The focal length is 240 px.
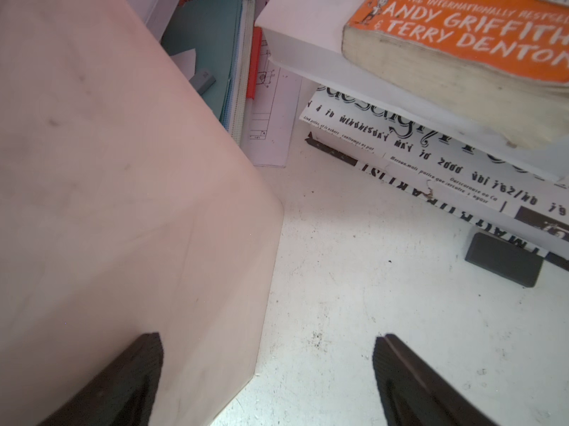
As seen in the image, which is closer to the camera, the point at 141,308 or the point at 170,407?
the point at 141,308

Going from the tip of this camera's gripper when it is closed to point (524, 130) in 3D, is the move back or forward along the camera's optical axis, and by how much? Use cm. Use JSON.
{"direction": "forward", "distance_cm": 3.5}

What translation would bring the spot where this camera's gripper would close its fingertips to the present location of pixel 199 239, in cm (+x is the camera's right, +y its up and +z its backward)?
(-3.7, 3.8, -2.0)

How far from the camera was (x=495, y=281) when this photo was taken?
0.688 feet

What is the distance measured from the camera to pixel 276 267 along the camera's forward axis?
0.840 feet

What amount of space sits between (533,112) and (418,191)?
0.12 meters

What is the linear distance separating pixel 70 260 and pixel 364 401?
0.24 m

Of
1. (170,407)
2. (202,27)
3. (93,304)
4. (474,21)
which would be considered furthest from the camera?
(202,27)

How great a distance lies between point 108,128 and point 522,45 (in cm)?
18.2

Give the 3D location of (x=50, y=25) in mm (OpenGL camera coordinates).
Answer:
(-55, 41, -53)

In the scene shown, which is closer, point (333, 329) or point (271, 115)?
point (333, 329)

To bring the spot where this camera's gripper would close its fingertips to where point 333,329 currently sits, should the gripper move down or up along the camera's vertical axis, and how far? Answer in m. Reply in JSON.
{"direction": "down", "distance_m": 0.053}

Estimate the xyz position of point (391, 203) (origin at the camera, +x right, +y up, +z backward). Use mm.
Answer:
(105, 9, -245)

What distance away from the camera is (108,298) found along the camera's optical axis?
0.245 feet

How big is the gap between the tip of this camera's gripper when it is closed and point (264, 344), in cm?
16.4

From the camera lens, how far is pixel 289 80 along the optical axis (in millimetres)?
307

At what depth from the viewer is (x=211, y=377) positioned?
0.486 feet

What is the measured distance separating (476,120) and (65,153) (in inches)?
7.56

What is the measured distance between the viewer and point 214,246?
12.8 cm

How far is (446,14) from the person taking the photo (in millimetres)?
139

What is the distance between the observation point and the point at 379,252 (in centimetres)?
23.6

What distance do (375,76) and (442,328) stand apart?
201mm

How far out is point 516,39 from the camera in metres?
0.12

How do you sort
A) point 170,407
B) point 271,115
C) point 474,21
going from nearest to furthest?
1. point 170,407
2. point 474,21
3. point 271,115

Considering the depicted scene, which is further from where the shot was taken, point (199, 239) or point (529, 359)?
point (529, 359)

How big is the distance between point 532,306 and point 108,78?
0.986ft

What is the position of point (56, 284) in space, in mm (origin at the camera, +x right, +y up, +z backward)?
(-61, -18, -61)
